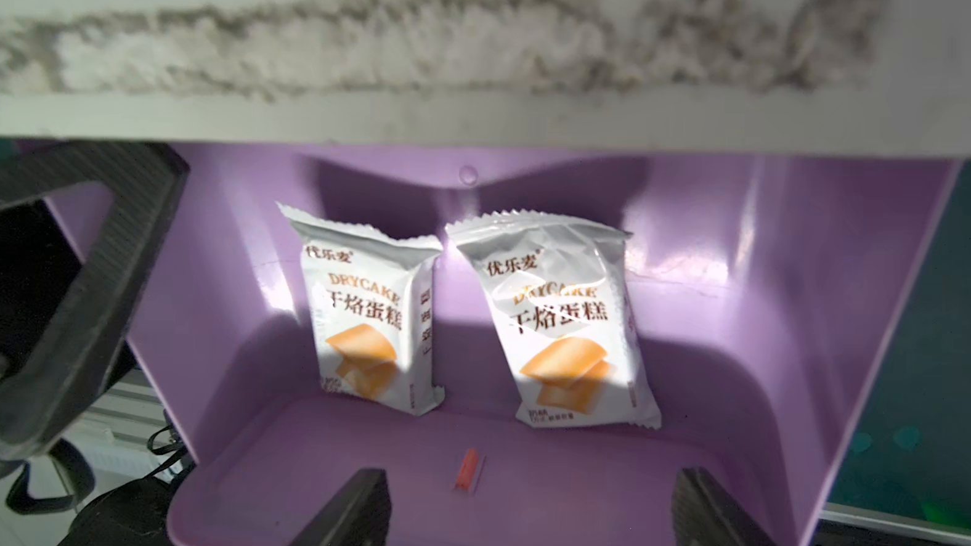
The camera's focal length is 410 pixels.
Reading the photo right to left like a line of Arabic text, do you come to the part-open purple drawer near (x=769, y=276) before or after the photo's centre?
before

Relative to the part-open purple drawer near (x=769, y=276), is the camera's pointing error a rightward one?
no

